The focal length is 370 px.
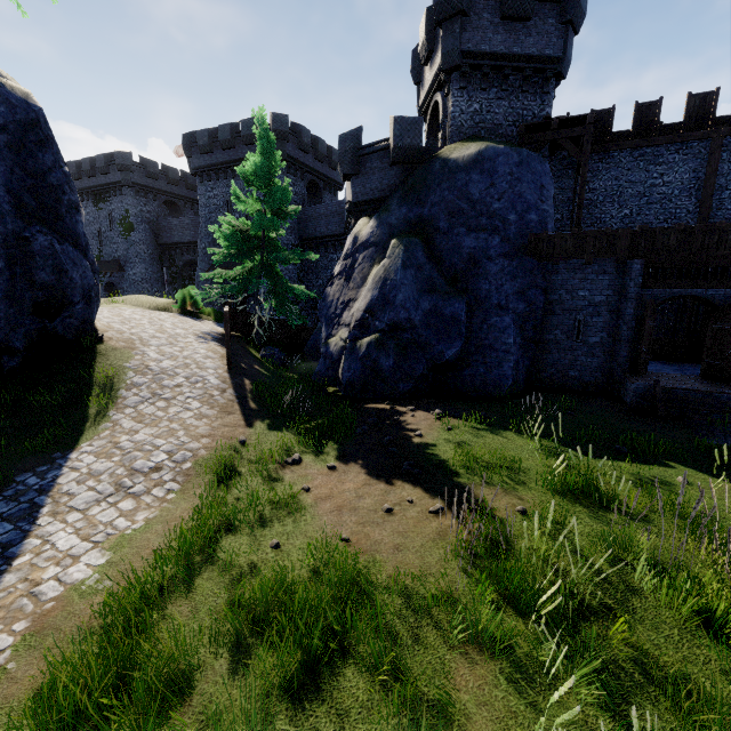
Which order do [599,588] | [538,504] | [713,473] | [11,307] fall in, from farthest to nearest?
[11,307], [713,473], [538,504], [599,588]

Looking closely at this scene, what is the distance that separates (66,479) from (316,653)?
6.50 meters

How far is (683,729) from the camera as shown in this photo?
3.15m

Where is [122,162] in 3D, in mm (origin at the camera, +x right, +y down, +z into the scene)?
(-24778, -20697, 37312)

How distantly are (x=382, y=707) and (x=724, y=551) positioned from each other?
5.00 metres

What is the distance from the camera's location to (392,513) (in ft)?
21.1

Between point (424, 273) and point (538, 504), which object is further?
point (424, 273)

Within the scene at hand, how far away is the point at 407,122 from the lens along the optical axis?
16.4 m

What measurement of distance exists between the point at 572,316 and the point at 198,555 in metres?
13.9

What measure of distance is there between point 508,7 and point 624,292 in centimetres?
1352

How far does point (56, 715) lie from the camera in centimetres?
319

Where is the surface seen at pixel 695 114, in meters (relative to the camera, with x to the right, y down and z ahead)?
(15.38, -11.70, 17.06)

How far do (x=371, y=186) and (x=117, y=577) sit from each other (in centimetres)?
1834

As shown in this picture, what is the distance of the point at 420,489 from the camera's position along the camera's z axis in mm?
7133

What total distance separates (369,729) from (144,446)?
715 cm

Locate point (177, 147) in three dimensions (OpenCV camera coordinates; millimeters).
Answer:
(-23727, -27477, 46156)

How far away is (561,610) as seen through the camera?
4262 mm

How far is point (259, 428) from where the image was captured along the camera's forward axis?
965cm

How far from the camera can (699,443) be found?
29.7 feet

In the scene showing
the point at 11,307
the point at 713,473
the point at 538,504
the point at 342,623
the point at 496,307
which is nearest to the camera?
the point at 342,623

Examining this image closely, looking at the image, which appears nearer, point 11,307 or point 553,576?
point 553,576

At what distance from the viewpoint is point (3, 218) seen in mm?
8750
